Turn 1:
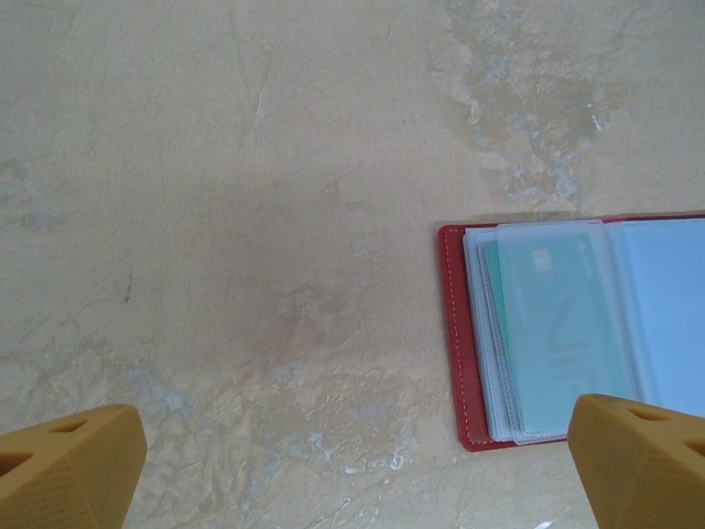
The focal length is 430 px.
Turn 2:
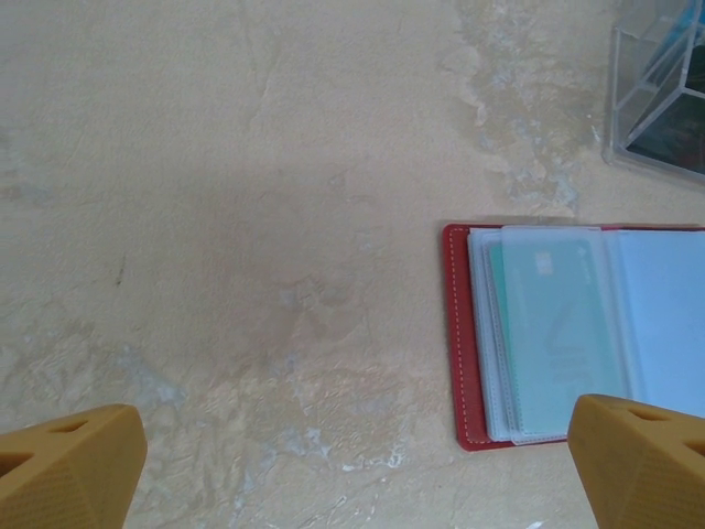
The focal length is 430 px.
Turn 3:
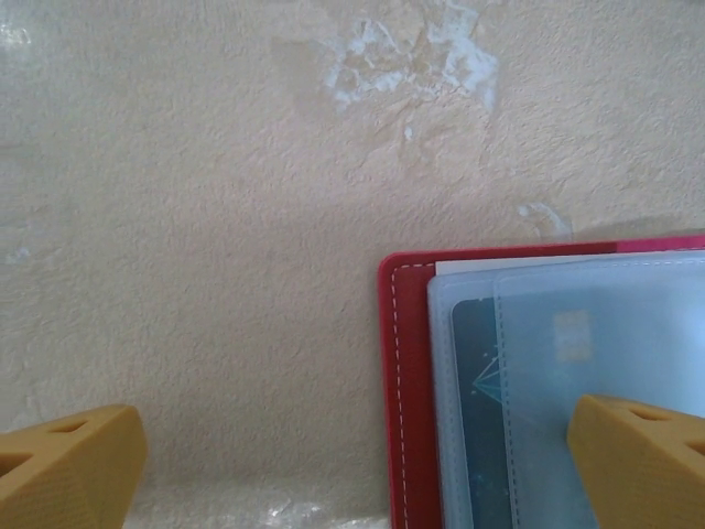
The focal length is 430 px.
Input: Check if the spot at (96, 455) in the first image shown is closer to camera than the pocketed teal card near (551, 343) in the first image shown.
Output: Yes.
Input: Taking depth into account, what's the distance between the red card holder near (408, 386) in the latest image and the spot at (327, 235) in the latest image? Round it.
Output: I get 4 cm.
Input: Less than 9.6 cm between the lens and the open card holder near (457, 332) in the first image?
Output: No.
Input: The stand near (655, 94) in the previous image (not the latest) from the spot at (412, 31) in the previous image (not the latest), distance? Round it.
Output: About 13 cm.
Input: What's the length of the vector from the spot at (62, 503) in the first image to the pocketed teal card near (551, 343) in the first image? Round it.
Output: Straight line: 19 cm.
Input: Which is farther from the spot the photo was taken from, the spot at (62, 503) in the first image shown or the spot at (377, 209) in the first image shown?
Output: Looks like the spot at (377, 209) in the first image shown.
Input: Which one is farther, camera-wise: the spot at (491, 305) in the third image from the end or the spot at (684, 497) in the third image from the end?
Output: Looks like the spot at (491, 305) in the third image from the end.
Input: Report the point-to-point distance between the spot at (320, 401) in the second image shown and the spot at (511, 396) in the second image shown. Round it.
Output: It's about 9 cm.
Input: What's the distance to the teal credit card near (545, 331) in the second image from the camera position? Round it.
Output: 20 cm from the camera.
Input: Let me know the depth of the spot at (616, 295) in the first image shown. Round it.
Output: Estimated at 21 cm.
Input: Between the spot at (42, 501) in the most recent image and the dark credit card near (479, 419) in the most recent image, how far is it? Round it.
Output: ~8 cm
